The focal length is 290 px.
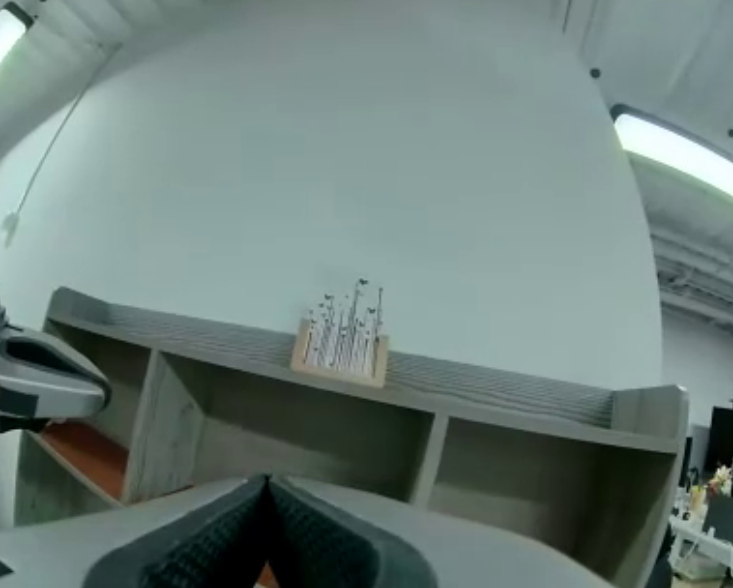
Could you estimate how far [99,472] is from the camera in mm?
251

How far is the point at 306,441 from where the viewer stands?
0.361 metres

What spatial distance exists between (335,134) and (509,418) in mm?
538

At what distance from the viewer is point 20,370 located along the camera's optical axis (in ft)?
0.302

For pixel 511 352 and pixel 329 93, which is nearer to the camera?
pixel 511 352

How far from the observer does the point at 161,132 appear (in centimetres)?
63.7

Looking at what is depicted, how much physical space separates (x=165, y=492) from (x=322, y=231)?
46.8 centimetres

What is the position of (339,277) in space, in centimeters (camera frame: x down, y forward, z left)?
(-2.2, 38.4, 3.4)

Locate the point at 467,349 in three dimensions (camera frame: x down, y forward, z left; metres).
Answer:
(0.070, 0.396, -0.136)

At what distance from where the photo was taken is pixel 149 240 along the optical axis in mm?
508

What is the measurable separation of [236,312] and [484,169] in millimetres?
471

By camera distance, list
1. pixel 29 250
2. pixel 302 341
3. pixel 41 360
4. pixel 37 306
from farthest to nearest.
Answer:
pixel 29 250 > pixel 37 306 > pixel 302 341 > pixel 41 360

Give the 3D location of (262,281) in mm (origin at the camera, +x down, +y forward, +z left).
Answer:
(-23, 448, 165)

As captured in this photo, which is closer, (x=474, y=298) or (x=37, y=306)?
(x=474, y=298)

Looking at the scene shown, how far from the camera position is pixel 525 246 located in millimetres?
439

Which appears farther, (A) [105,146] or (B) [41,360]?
(A) [105,146]

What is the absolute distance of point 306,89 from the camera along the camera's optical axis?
60.4cm

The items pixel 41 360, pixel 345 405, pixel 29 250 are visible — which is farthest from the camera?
pixel 29 250

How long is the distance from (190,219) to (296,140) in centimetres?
26.6

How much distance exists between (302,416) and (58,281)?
2.592 feet

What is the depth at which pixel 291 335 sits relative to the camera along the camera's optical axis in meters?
0.406

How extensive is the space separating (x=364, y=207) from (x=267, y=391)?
325 millimetres

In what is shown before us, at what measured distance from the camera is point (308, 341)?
32.5 centimetres
